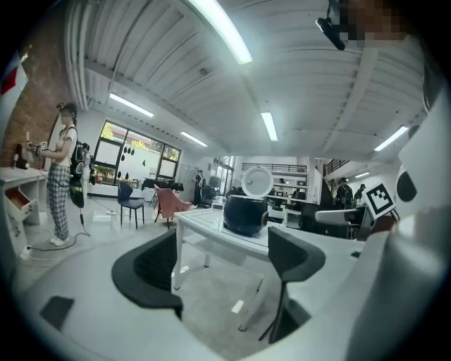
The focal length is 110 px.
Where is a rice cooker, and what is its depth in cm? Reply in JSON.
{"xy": [244, 212], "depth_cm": 58.3}
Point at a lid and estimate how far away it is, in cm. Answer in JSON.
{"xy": [257, 182], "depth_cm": 84.7}
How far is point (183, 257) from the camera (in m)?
1.239
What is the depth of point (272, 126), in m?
2.113
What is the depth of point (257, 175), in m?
0.860
